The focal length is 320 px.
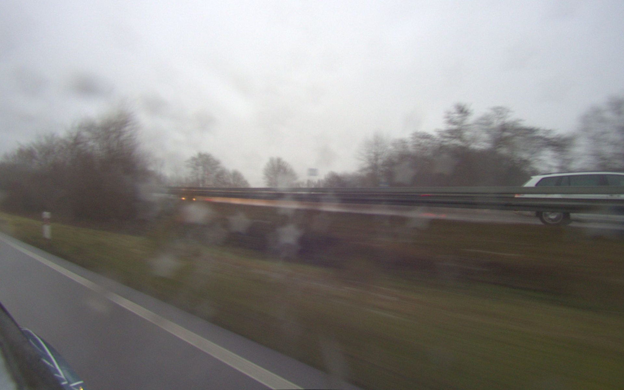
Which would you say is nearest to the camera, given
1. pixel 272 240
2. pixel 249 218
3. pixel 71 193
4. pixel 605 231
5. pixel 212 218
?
pixel 605 231

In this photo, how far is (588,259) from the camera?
5.46 m

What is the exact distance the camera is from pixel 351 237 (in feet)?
29.0

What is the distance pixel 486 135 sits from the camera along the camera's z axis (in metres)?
38.2

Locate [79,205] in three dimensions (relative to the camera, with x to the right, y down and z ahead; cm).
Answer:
(-1691, 86, 2412)

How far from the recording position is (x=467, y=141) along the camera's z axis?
134ft

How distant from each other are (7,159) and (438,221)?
72867 mm

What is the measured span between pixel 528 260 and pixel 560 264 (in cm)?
45

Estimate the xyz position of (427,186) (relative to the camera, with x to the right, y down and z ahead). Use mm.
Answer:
(3193, -189, 8631)

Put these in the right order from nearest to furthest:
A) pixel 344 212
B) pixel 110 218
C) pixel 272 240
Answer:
pixel 272 240
pixel 344 212
pixel 110 218

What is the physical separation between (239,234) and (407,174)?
232 inches

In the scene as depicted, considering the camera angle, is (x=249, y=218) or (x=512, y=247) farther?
(x=249, y=218)

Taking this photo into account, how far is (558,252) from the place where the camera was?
230 inches

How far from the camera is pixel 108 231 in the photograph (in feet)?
54.0

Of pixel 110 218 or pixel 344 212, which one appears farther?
pixel 110 218

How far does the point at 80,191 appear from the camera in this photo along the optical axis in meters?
22.7

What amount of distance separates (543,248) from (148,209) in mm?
17563

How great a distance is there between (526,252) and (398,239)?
275cm

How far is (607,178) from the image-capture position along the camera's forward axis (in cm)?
607

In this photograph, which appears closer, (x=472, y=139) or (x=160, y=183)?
(x=160, y=183)

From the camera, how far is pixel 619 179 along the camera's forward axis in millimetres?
5965

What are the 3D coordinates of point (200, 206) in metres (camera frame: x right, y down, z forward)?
(-5.47, 0.63, 16.65)

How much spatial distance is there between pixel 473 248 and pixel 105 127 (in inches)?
934
